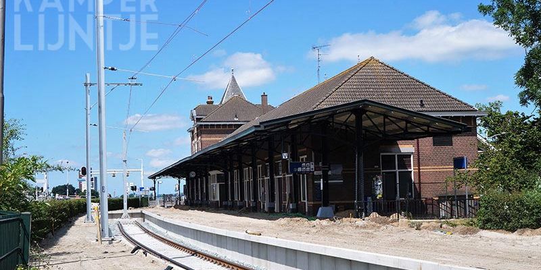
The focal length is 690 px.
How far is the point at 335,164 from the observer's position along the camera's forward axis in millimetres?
33344

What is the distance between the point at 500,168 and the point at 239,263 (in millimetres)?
15719

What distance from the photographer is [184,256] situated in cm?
1908

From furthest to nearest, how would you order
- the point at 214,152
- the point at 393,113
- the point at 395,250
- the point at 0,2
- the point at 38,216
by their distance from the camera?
the point at 214,152 > the point at 393,113 > the point at 38,216 > the point at 395,250 > the point at 0,2

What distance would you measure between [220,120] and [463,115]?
39.7 metres

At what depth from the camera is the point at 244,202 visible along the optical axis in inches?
1953

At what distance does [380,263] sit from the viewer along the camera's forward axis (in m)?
9.52

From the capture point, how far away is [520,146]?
29.6m

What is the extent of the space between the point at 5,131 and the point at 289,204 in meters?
17.3

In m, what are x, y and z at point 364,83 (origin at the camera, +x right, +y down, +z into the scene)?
(5.12, -2.83, 37.56)

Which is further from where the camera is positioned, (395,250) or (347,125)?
(347,125)

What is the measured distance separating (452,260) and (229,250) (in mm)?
5887

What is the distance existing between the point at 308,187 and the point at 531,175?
11.9 metres

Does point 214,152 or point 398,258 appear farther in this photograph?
point 214,152

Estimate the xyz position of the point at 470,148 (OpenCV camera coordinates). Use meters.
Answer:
(11.11, 0.77, 38.22)

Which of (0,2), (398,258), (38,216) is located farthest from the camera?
(38,216)

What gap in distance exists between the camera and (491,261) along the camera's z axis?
1430 centimetres

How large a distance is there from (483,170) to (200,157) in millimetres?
23246

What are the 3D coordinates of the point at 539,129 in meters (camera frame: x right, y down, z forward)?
(12.08, -0.26, 30.83)

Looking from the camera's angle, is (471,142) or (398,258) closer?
(398,258)

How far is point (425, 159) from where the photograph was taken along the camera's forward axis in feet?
121

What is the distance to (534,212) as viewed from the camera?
813 inches

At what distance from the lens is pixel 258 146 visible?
38.8 m
